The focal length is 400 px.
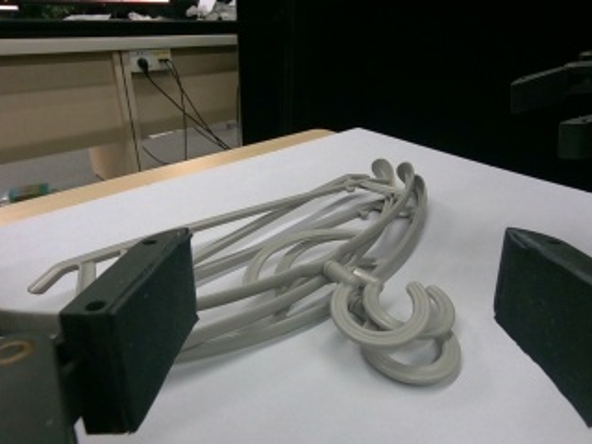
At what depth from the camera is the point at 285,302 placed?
0.29 meters

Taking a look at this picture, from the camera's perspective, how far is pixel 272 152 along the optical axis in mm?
602

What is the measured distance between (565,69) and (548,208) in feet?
0.72

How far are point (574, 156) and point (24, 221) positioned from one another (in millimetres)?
474

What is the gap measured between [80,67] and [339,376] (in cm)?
160.1

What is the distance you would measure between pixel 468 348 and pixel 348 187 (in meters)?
0.24

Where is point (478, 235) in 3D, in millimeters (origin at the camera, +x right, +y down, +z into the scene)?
(185, 14, 398)

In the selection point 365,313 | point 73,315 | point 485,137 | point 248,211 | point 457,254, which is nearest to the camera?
point 73,315

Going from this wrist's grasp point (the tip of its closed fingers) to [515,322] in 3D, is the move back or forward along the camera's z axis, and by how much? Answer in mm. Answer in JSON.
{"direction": "back", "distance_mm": 21}

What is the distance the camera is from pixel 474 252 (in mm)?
371

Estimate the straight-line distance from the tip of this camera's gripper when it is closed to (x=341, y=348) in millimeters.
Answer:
172

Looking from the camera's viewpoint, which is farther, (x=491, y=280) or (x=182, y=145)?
(x=182, y=145)

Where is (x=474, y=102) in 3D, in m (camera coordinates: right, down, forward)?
(0.460, -0.308, 1.009)

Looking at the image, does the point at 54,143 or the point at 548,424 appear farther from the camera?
the point at 54,143

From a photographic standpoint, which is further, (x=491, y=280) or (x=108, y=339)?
(x=491, y=280)

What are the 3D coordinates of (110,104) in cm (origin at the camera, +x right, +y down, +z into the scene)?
(-72.0, -45.7, 158.6)

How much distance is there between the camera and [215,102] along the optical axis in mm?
1846

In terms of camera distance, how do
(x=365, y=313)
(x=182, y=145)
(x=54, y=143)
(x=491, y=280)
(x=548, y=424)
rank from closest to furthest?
1. (x=548, y=424)
2. (x=365, y=313)
3. (x=491, y=280)
4. (x=54, y=143)
5. (x=182, y=145)

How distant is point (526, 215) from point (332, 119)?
3.562 ft

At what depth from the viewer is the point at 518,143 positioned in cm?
95.0

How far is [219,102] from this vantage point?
1.86m

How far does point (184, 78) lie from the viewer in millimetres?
1709

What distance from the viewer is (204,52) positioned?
1.72 meters

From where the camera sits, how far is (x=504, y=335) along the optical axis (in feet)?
0.91

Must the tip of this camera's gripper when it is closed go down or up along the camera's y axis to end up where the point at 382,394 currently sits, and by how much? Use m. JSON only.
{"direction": "down", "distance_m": 0.095}

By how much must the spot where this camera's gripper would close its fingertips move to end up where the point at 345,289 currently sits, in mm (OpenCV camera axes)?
(21, 42, 181)

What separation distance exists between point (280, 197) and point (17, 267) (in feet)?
0.84
